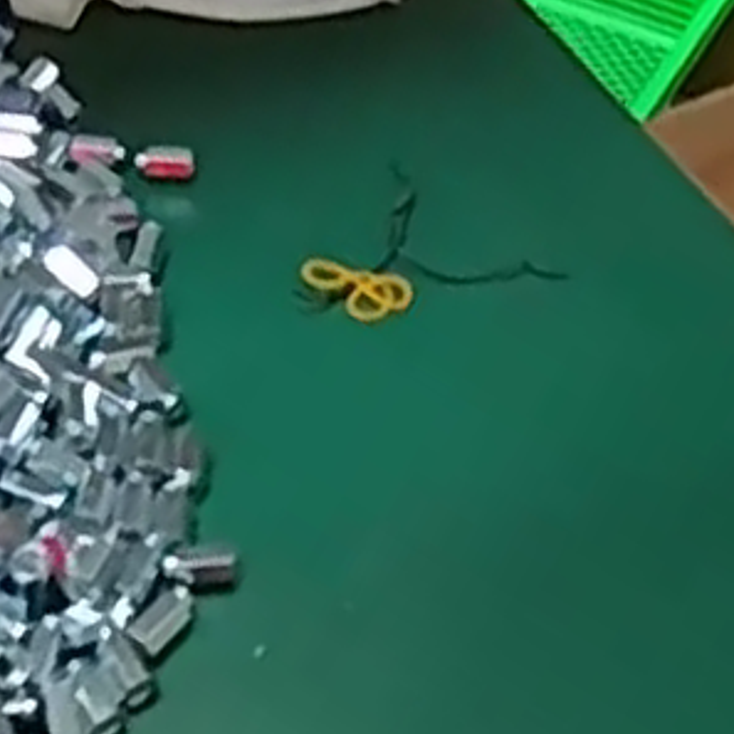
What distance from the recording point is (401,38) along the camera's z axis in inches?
26.64

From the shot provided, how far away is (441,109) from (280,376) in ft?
0.516

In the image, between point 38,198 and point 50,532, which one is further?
point 38,198

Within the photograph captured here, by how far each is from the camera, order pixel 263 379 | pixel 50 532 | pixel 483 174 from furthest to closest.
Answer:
pixel 483 174 → pixel 263 379 → pixel 50 532

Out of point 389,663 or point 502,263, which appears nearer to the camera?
point 389,663

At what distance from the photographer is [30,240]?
1.833 feet

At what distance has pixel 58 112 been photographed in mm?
616

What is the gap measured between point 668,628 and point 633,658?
0.014m

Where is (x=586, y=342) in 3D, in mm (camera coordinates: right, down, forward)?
(78, -9, 570)

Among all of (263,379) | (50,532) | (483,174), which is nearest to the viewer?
(50,532)

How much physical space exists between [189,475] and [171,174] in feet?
0.476

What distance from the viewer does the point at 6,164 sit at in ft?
1.919

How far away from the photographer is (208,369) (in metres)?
0.546

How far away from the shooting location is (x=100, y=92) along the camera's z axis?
0.636 metres

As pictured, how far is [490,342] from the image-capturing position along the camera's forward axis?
22.38 inches

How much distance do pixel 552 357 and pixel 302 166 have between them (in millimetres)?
129

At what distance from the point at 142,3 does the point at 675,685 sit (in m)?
0.356

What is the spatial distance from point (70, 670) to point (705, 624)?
7.81 inches

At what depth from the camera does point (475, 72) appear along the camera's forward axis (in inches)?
26.09

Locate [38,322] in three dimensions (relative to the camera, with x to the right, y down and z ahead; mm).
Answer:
(-111, -15, 537)

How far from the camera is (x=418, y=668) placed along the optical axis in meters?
0.508

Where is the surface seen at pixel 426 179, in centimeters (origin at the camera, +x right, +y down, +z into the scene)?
(2.3, -7.3, 62.0)
